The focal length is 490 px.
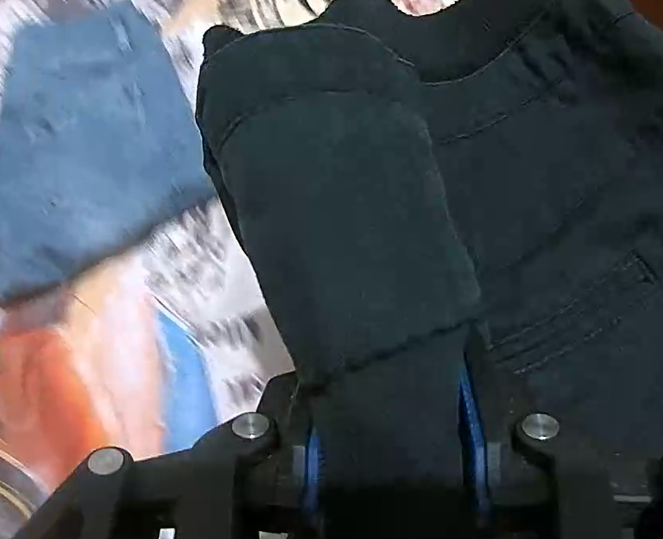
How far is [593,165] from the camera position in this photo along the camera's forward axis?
14.9 cm

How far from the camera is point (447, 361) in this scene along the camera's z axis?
0.089 m

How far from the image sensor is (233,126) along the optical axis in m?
0.100

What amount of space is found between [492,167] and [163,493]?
0.469 ft

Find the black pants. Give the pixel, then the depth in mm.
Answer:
[554,193], 156 mm

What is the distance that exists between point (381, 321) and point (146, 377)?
238mm

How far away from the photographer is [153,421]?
0.267 metres

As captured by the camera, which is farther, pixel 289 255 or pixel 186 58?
pixel 186 58

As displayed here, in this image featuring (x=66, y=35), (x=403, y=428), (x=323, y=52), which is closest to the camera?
(x=403, y=428)

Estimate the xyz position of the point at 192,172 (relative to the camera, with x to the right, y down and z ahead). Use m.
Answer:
(-0.105, -0.070, 0.347)

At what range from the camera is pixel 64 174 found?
0.366 m

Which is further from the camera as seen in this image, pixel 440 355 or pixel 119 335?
pixel 119 335

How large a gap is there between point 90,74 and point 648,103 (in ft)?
1.534

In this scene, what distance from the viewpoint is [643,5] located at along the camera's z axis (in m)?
1.638

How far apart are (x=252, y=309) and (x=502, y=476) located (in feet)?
0.736

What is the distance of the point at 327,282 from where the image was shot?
0.089m

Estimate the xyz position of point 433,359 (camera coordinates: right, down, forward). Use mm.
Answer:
(19, 17, 89)

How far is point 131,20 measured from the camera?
0.432 metres
